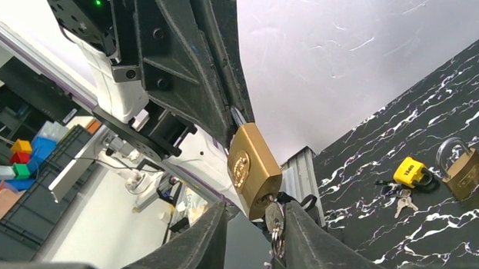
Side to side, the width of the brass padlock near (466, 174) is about 61 millimeters.
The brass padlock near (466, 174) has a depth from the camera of 487 millimeters.
